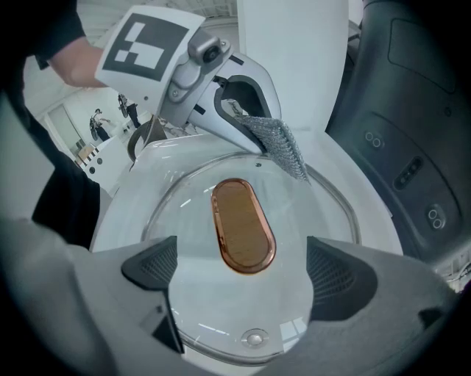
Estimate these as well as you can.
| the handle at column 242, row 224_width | 35 mm. |
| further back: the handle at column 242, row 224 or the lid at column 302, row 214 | The lid. |
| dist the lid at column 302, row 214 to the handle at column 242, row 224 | 126 mm. |
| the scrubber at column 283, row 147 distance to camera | 111 mm. |
